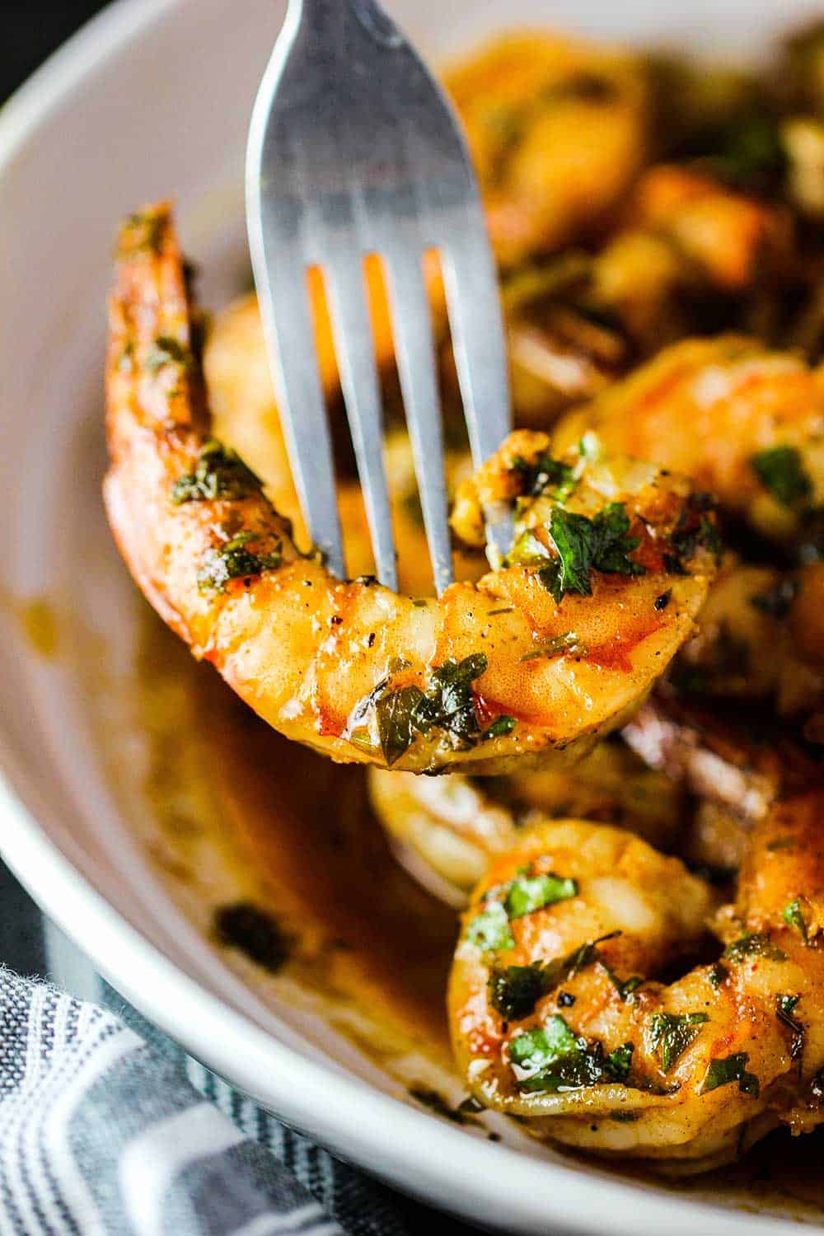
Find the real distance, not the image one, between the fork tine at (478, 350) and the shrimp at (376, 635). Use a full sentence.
The vector from the fork tine at (478, 350) to the shrimp at (376, 635) has a length of 0.046 meters.
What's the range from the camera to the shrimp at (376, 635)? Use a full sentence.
The estimated depth of the shrimp at (376, 635) from the camera is 0.185 meters.
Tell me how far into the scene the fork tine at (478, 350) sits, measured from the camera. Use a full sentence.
The depth at the fork tine at (478, 350) is 0.219 meters.
